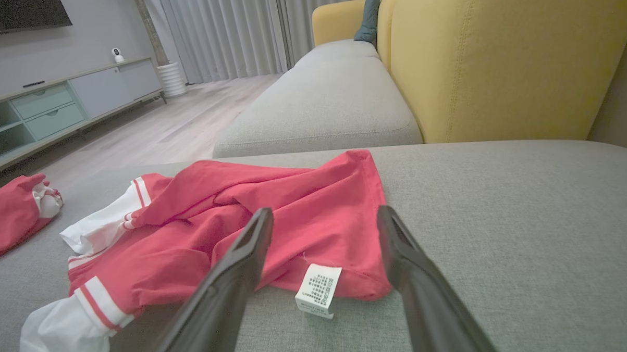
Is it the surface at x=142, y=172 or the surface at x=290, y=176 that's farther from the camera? surface at x=142, y=172
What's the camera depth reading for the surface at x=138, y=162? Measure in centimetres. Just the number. 160
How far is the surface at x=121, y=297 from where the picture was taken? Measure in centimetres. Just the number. 18
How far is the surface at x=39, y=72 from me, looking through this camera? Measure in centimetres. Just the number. 212
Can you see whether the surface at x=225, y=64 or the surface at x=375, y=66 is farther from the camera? surface at x=225, y=64
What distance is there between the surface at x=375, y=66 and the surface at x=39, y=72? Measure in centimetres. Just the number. 274
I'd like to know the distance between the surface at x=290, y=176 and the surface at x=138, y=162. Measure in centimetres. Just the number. 168
